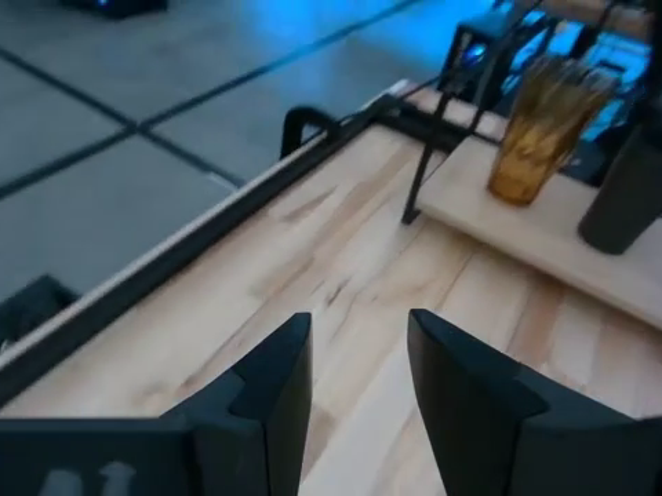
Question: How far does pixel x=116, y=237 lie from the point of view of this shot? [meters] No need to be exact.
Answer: 1.63 m.

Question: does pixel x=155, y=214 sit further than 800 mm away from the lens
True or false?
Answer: True.

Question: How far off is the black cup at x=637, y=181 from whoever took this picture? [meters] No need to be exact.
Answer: 0.47 m.

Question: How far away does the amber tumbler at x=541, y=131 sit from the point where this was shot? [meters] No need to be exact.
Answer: 0.50 m.

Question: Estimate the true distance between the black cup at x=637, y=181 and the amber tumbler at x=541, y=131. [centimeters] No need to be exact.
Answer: 11 cm.

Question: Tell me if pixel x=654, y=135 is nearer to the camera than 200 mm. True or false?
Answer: False.

